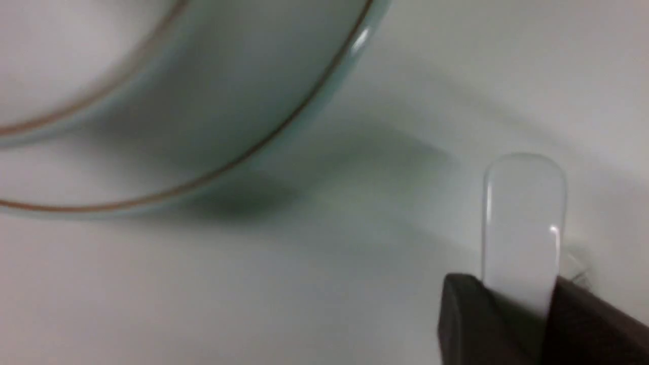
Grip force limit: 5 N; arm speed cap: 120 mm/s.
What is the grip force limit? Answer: 5 N
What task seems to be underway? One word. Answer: Grasping
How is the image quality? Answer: Dim and rather blurry
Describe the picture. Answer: Dark gripper fingers are at a pale, rounded-end object on a light surface, near a white dish with a brown rim.
What depth does the camera see the plain handle at column 522, row 217 at (millimeters)? No need to be exact. Answer: 102 millimeters
